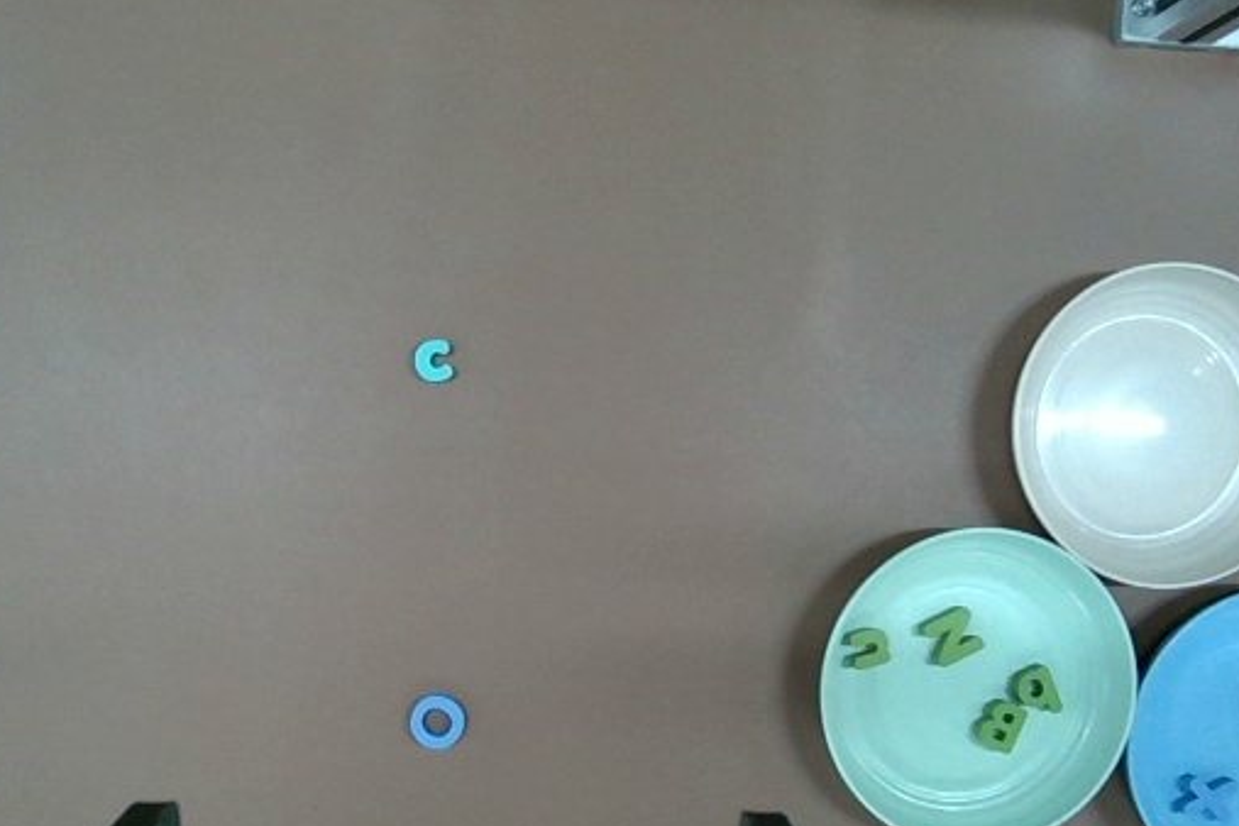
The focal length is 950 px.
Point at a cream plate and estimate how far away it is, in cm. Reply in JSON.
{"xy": [1159, 423], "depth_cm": 59.0}
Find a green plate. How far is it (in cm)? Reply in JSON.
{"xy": [900, 749], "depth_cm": 58.7}
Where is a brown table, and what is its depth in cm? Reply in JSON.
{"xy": [96, 194], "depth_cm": 55.9}
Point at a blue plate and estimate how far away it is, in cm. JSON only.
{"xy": [1179, 793], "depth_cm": 59.7}
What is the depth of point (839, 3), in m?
0.575
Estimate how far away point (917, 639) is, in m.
0.587
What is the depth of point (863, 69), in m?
0.577
